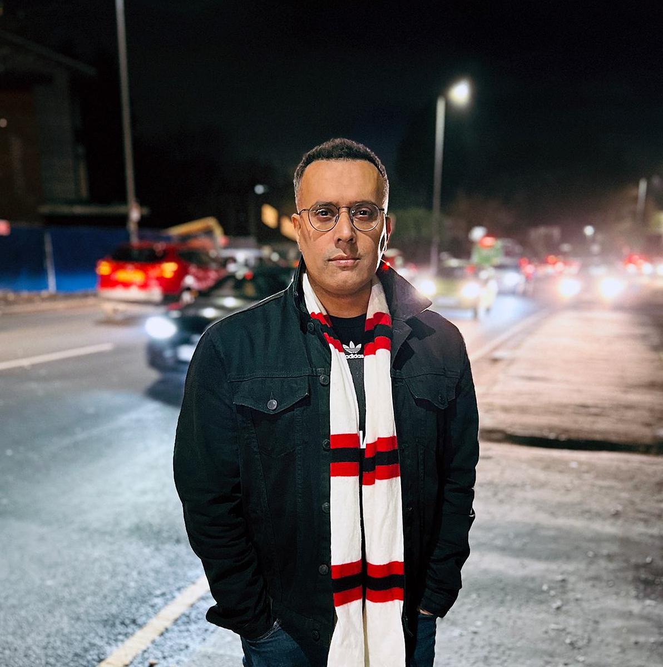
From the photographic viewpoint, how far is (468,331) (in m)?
13.6

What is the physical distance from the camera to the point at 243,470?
5.57ft

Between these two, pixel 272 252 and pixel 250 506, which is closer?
pixel 250 506

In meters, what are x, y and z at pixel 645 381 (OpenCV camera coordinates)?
(4.36, 0.67, 8.37)

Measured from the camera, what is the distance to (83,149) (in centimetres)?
3581

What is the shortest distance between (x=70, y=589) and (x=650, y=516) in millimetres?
3795

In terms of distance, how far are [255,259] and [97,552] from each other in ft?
72.8

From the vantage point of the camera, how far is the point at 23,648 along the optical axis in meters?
2.84

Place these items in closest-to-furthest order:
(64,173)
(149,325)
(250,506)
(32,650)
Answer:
(250,506), (32,650), (149,325), (64,173)

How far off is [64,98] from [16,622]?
35.1 m

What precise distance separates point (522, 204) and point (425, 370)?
70.7 meters

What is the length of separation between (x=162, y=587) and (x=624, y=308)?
1867 cm

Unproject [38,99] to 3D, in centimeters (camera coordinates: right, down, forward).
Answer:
(-1547, -1234, 3180)

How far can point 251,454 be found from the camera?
1689mm

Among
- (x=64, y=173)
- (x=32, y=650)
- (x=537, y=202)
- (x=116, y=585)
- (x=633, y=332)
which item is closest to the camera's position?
(x=32, y=650)

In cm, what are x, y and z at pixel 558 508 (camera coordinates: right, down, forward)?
(165, 127, 438)

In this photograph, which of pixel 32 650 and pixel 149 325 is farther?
pixel 149 325

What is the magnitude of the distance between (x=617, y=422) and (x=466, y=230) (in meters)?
49.7

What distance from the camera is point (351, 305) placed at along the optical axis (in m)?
1.85

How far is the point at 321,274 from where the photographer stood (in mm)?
1776

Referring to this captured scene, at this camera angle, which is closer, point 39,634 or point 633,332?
point 39,634

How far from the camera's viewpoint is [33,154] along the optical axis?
3084 centimetres

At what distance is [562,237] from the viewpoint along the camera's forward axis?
7169 cm
